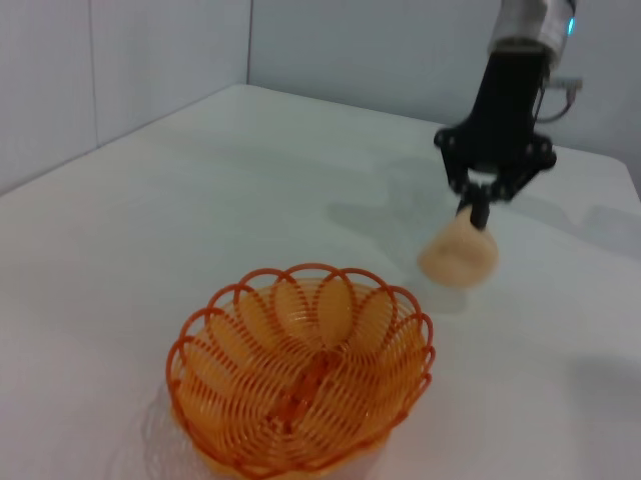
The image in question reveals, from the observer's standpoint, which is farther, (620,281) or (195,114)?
(195,114)

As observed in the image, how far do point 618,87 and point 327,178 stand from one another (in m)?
0.467

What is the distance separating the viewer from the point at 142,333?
40.7 cm

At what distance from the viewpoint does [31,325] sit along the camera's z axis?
399 mm

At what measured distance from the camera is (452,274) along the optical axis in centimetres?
48.1

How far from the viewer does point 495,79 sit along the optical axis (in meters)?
0.475

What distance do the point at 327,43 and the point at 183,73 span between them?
9.62 inches

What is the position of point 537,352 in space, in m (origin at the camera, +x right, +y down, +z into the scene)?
(0.163, 0.080, 0.448)

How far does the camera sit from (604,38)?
835mm

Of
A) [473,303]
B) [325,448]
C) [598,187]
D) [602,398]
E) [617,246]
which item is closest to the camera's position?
[325,448]

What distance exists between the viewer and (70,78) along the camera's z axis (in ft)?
1.945

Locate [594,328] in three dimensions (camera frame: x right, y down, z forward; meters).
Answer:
(0.222, 0.068, 0.487)

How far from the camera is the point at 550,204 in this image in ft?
2.305

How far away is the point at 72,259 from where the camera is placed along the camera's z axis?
47.3 cm

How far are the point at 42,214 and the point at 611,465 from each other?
46.6 cm

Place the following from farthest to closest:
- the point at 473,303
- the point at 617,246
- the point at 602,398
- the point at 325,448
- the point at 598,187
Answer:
the point at 598,187 > the point at 617,246 > the point at 473,303 > the point at 602,398 > the point at 325,448

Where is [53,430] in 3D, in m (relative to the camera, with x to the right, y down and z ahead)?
(-0.138, 0.100, 0.327)

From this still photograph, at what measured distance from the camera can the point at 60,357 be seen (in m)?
0.377

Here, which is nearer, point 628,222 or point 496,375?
point 496,375

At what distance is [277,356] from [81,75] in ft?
1.248

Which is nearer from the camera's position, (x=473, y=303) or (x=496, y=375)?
(x=496, y=375)

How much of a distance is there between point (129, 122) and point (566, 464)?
0.571 metres

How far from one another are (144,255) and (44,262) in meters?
0.073
